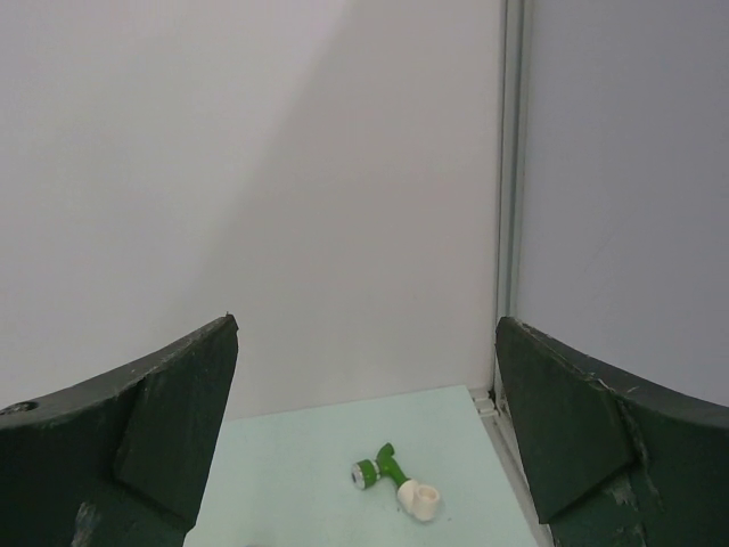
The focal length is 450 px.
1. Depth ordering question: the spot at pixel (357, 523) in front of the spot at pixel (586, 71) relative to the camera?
No
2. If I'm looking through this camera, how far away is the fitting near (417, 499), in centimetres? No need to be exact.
62
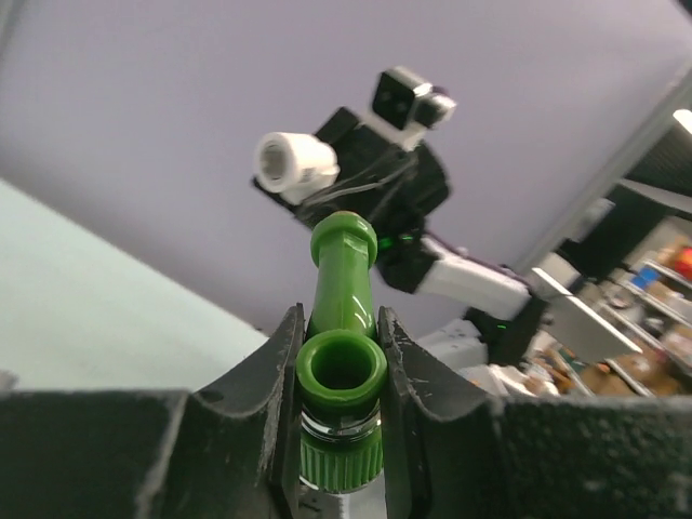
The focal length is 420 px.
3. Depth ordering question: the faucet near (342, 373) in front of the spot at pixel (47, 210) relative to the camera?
Yes
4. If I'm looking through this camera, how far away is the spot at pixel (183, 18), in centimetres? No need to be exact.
71
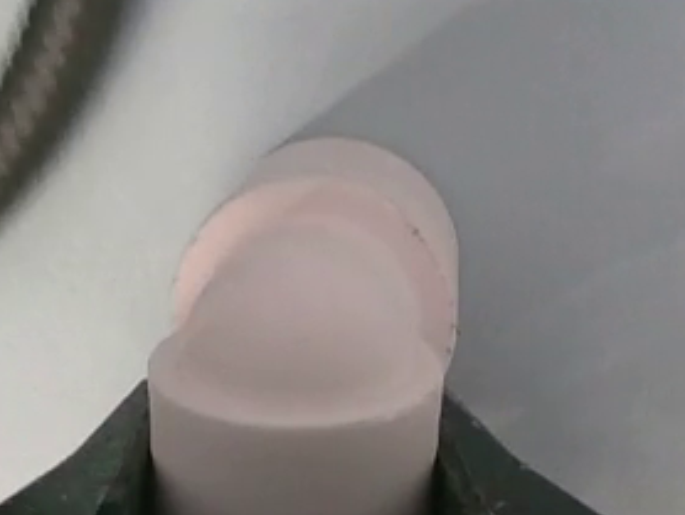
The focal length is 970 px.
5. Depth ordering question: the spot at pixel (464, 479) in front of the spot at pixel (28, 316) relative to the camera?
Yes
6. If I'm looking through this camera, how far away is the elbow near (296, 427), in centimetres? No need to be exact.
9
